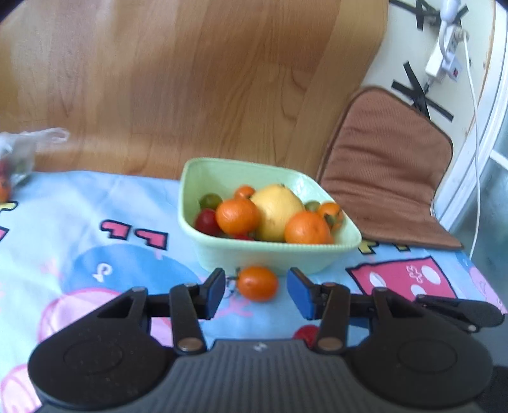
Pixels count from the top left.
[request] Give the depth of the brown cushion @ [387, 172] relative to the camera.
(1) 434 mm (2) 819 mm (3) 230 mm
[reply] (1)
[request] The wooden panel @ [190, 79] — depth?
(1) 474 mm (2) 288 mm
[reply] (2)
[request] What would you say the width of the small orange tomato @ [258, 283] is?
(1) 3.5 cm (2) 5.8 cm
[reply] (1)
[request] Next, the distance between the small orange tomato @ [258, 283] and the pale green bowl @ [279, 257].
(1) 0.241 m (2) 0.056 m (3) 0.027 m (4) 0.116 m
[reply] (3)
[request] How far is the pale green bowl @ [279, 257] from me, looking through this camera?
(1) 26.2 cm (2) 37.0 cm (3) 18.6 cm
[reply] (3)
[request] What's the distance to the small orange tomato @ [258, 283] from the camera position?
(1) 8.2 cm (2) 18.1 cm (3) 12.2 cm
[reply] (2)
